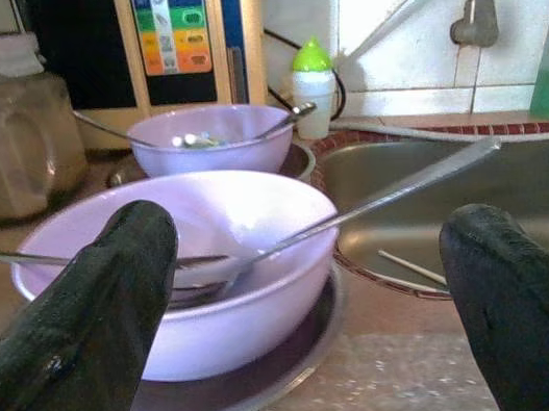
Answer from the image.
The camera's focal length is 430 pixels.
1. What's the front-to-back distance from point (278, 402) to point (205, 49), relative to the camera (mm)?
234
2. Depth to point (447, 50), please. In mm, please.
567
3. What's the camera's distance to the metal plate located at (254, 387) (mm)?
179
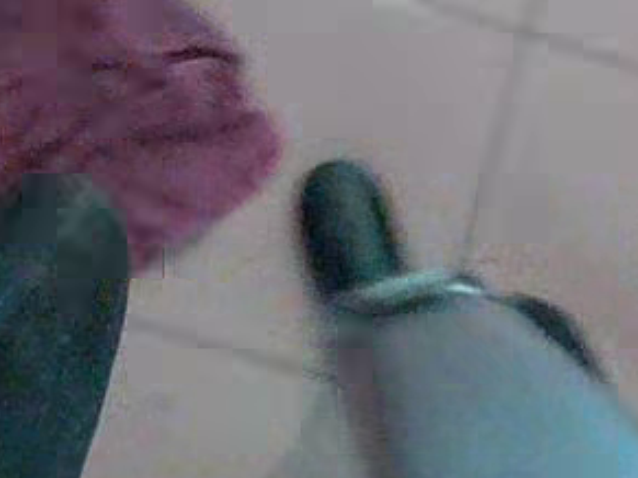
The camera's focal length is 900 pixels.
4. Depth to the dark red rag located at (108, 86), please. In mm, please.
659
5. What's the camera's distance to point (180, 231) (mm)?
677
